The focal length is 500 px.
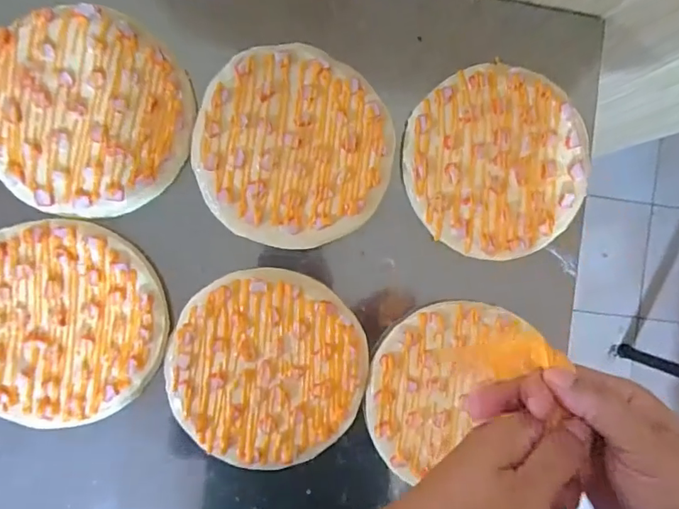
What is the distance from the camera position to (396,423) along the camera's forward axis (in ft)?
1.714

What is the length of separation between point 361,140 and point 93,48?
27.7cm

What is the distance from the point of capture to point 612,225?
4.183ft

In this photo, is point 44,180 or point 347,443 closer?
point 44,180

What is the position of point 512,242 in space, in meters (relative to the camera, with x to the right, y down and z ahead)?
(0.183, -0.012, 0.531)

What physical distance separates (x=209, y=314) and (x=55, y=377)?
161 millimetres

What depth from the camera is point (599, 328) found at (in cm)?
130.0

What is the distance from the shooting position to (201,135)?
19.82 inches

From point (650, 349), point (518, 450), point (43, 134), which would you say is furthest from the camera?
point (650, 349)

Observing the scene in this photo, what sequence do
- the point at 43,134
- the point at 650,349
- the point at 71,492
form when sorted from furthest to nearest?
the point at 650,349
the point at 71,492
the point at 43,134

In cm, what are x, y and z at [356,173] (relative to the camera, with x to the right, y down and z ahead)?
(1.8, -8.3, 51.5)

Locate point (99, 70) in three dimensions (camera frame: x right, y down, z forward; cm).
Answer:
(-23.5, -18.0, 49.1)

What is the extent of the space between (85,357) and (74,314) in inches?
1.72

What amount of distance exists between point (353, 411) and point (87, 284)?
298 mm

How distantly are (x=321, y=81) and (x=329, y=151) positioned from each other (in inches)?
2.82

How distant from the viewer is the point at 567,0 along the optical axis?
0.531 metres

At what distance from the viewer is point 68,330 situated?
49.5 cm

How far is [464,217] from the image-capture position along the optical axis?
20.74 inches

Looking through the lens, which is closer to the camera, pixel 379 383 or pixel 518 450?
pixel 518 450

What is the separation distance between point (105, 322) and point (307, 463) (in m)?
0.255

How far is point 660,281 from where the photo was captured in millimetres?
1310

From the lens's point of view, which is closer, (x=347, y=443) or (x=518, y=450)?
(x=518, y=450)

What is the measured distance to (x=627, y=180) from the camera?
1253mm
